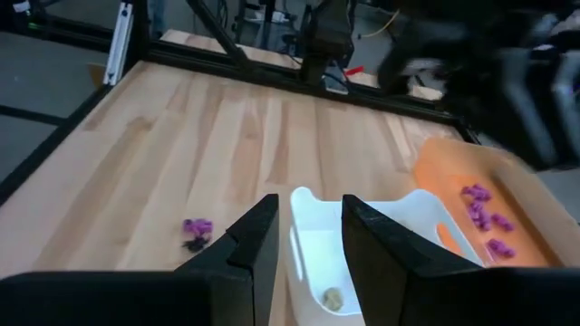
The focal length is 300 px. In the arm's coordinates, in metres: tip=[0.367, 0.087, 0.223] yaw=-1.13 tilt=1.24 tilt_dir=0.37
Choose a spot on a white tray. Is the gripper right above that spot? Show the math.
White tray: pixel (317, 267)
Spot straight below the gripper: below the picture
Error right in the picture ≈ 0.066 m
Error up in the picture ≈ 0.114 m
Picture right, in the arm's axes = (cos(yaw), sin(yaw)) = (cos(-1.13), sin(-1.13)) = (0.427, -0.904)
Picture up, in the arm's axes = (-sin(yaw), cos(yaw)) = (0.904, 0.427)
Move = error right × picture right + error up × picture up = 0.066 × (0.427, -0.904) + 0.114 × (0.904, 0.427) = (0.131, -0.011) m
New position = tip + move = (0.367, 0.087) + (0.131, -0.011) = (0.498, 0.076) m
Length of the move = √(0.131² + (-0.011)²) = 0.131 m
Lined up (within 0.02 m)? 0.131 ≥ 0.02, so no
